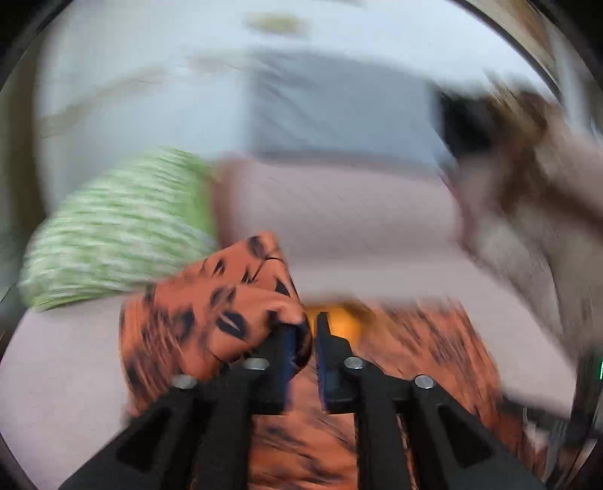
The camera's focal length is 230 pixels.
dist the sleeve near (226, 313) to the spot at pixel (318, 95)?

56.6 cm

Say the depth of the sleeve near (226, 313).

About 9.4 cm.

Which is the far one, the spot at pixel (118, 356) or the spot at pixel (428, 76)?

The spot at pixel (428, 76) lies farther out.

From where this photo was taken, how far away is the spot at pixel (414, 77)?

Around 45.4 cm.

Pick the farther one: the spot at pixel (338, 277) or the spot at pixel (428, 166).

The spot at pixel (428, 166) is the more distant one.

